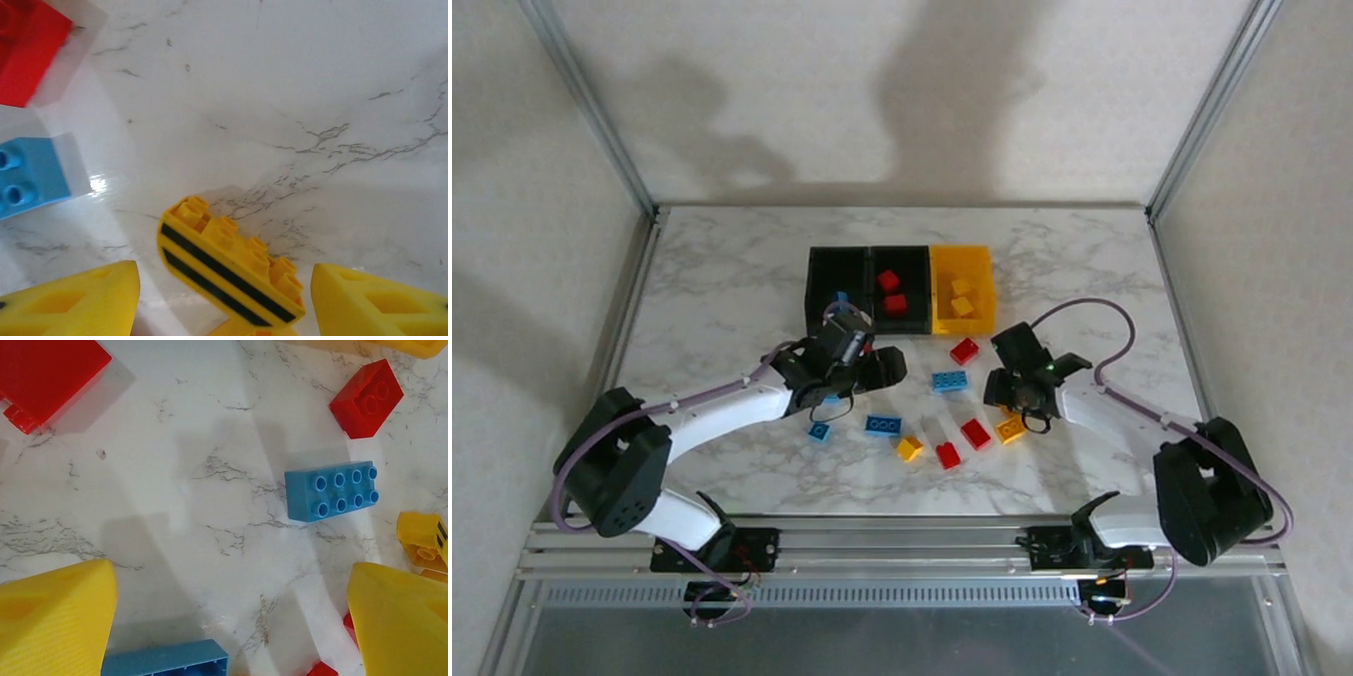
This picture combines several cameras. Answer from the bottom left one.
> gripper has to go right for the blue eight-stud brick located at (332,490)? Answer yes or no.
yes
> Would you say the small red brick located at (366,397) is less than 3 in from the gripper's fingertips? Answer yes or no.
no
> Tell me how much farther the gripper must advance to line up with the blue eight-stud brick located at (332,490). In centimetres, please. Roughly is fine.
The blue eight-stud brick located at (332,490) lies ahead of the gripper tips, along the gripper axis, by 11 cm.
